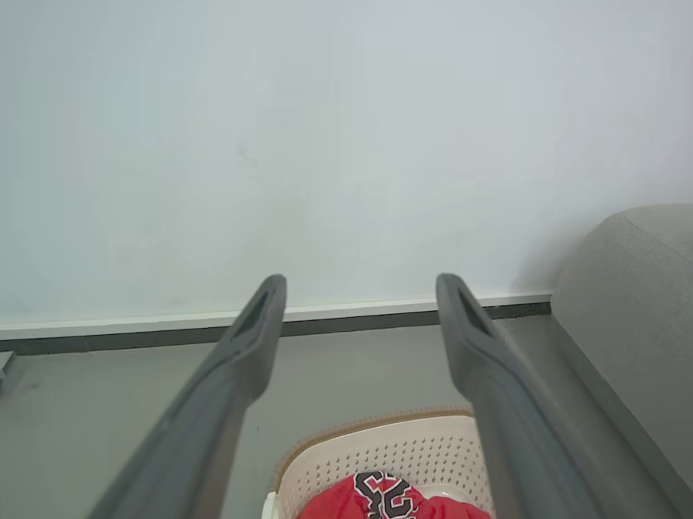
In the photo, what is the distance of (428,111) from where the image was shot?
580 mm

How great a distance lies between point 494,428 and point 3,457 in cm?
71.5

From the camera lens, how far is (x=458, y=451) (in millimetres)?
488

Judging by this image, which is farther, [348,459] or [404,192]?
[404,192]

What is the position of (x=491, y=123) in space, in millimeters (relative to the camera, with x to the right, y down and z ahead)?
(233, -220, 607)

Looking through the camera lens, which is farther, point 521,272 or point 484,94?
point 521,272

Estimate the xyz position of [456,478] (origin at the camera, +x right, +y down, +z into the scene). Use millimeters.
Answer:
(154, 307, 505)

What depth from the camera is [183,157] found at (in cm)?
54.9

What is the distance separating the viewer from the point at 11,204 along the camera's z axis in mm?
534

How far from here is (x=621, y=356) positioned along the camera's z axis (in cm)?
54.2

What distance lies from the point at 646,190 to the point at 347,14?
2.197 feet

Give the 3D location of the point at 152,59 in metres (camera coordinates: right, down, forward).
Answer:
(-0.245, -0.254, 0.485)

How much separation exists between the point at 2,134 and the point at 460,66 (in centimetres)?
63.4

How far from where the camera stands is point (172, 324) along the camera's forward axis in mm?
671

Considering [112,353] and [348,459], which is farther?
[112,353]

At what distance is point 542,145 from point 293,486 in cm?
64.6

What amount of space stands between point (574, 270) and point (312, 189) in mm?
475

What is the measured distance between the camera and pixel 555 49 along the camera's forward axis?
22.27 inches

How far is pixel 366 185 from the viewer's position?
2.036 feet

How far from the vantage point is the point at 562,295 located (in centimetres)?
66.9

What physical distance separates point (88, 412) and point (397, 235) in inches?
22.78
